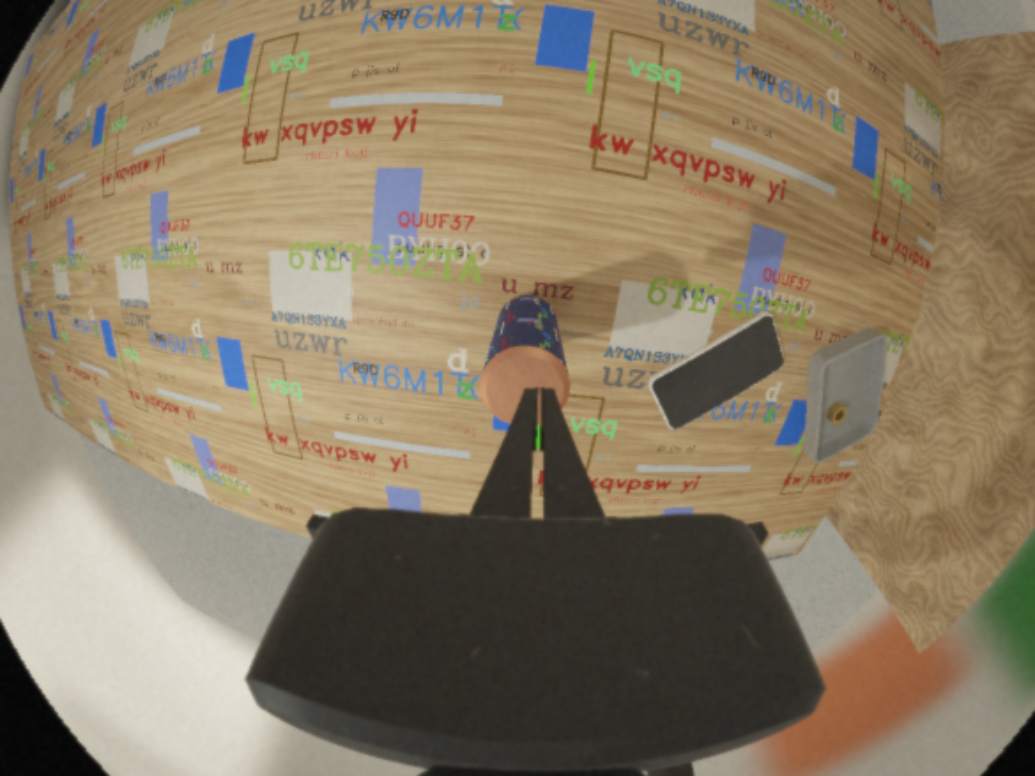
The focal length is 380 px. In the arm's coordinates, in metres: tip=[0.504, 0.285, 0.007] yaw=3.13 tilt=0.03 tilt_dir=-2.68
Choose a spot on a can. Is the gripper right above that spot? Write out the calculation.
Can: pixel (524, 357)
Going straight down, the gripper lands at: (538, 368)
Gap right in the picture ≈ -0.007 m
Gap up in the picture ≈ 0.007 m
Picture right, in the arm's axes = (cos(yaw), sin(yaw)) = (cos(3.13), sin(3.13)) = (-1.000, 0.012)
Picture up, in the arm's axes = (-sin(yaw), cos(yaw)) = (-0.012, -1.000)
Move = gap right × picture right + gap up × picture up = -0.007 × (-1.000, 0.012) + 0.007 × (-0.012, -1.000) = (0.007, -0.007) m
New position = tip + move = (0.504, 0.285) + (0.007, -0.007) = (0.511, 0.278) m
Length of the move = √(0.007² + (-0.007)²) = 0.010 m
Lined up (within 0.02 m)? 0.010 < 0.02, so yes
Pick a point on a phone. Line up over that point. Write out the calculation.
Phone: pixel (717, 372)
Going straight down, the gripper lands at: (538, 368)
Gap right in the picture ≈ 0.186 m
Gap up in the picture ≈ -0.060 m
Picture right, in the arm's axes = (cos(yaw), sin(yaw)) = (cos(3.13), sin(3.13)) = (-1.000, 0.012)
Picture up, in the arm's axes = (-sin(yaw), cos(yaw)) = (-0.012, -1.000)
Move = gap right × picture right + gap up × picture up = 0.186 × (-1.000, 0.012) + (-0.060) × (-0.012, -1.000) = (-0.185, 0.062) m
New position = tip + move = (0.504, 0.285) + (-0.185, 0.062) = (0.319, 0.347) m
Length of the move = √((-0.185)² + 0.062²) = 0.195 m
Lined up before moving (within 0.02 m)? 0.195 ≥ 0.02, so no
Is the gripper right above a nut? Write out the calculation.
Nut: pixel (835, 412)
Going straight down, the gripper lands at: (538, 368)
Gap right in the picture ≈ 0.384 m
Gap up in the picture ≈ -0.116 m
Picture right, in the arm's axes = (cos(yaw), sin(yaw)) = (cos(3.13), sin(3.13)) = (-1.000, 0.012)
Picture up, in the arm's axes = (-sin(yaw), cos(yaw)) = (-0.012, -1.000)
Move = gap right × picture right + gap up × picture up = 0.384 × (-1.000, 0.012) + (-0.116) × (-0.012, -1.000) = (-0.383, 0.121) m
New position = tip + move = (0.504, 0.285) + (-0.383, 0.121) = (0.121, 0.406) m
Length of the move = √((-0.383)² + 0.121²) = 0.402 m
Lined up (within 0.02 m)? 0.402 ≥ 0.02, so no
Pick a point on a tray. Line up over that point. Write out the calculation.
Tray: pixel (844, 388)
Going straight down, the gripper lands at: (538, 368)
Gap right in the picture ≈ 0.402 m
Gap up in the picture ≈ -0.087 m
Picture right, in the arm's axes = (cos(yaw), sin(yaw)) = (cos(3.13), sin(3.13)) = (-1.000, 0.012)
Picture up, in the arm's axes = (-sin(yaw), cos(yaw)) = (-0.012, -1.000)
Move = gap right × picture right + gap up × picture up = 0.402 × (-1.000, 0.012) + (-0.087) × (-0.012, -1.000) = (-0.401, 0.092) m
New position = tip + move = (0.504, 0.285) + (-0.401, 0.092) = (0.103, 0.377) m
Length of the move = √((-0.401)² + 0.092²) = 0.411 m
Lined up before moving (within 0.02 m)? 0.411 ≥ 0.02, so no
